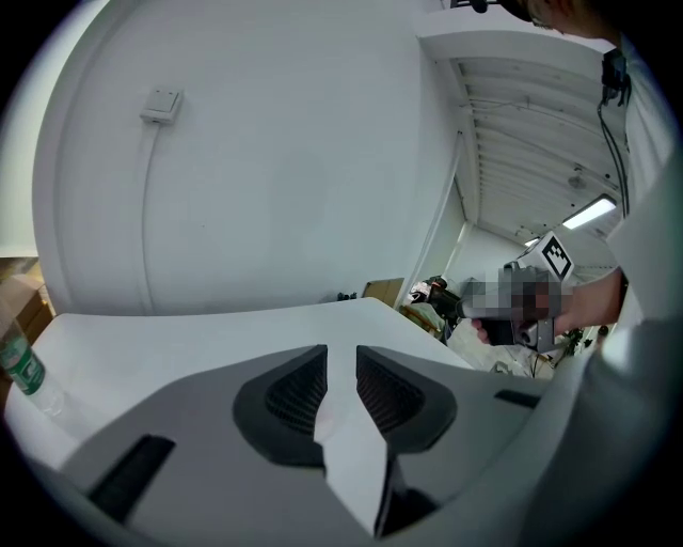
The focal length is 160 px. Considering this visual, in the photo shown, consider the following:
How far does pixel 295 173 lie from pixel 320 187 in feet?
0.346

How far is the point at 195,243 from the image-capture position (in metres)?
0.323

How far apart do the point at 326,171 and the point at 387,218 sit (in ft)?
1.628

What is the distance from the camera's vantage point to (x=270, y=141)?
339mm

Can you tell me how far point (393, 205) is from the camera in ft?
2.813

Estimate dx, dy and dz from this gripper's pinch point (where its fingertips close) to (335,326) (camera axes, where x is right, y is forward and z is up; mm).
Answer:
(-25, 390, -121)

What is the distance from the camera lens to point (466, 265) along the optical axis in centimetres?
465.4

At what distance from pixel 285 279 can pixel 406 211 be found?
0.869 meters

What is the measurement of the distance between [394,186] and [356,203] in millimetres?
307

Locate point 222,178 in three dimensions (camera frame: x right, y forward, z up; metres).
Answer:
(-0.288, 0.308, 0.228)

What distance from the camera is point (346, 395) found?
0.295 meters

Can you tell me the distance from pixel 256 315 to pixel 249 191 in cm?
34.6

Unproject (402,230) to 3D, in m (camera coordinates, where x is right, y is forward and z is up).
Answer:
(0.432, 1.062, 0.293)

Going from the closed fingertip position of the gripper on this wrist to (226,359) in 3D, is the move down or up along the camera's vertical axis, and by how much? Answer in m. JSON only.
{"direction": "down", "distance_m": 0.134}

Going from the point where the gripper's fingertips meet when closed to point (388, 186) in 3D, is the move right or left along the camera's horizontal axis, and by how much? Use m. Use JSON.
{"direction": "right", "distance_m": 0.242}

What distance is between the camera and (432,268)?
10.482 feet

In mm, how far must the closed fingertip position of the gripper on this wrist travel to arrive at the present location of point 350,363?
324

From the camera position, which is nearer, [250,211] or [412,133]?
[250,211]

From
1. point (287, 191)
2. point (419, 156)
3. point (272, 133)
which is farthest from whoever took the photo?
point (419, 156)

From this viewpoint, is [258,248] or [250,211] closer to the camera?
[250,211]

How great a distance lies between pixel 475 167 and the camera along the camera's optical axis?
66.12 inches

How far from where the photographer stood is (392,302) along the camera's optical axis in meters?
1.453

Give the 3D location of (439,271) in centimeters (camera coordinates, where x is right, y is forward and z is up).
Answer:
(265.6, 395.9, 0.8)

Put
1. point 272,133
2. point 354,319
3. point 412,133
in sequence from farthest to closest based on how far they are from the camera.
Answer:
point 412,133 → point 354,319 → point 272,133

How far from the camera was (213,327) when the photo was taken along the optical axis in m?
0.334

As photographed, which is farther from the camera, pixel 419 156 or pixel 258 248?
pixel 419 156

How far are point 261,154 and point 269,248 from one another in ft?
0.898
